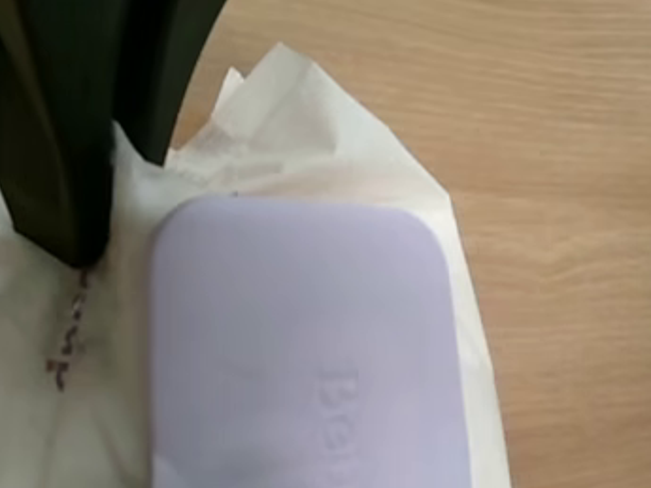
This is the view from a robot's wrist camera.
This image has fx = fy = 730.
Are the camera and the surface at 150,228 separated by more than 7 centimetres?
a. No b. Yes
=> b
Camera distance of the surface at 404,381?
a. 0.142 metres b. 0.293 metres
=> a
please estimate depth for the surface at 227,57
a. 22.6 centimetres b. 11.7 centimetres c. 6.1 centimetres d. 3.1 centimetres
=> a
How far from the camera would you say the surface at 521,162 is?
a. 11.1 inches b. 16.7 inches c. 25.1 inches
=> a
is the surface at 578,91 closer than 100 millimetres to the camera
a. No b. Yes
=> a
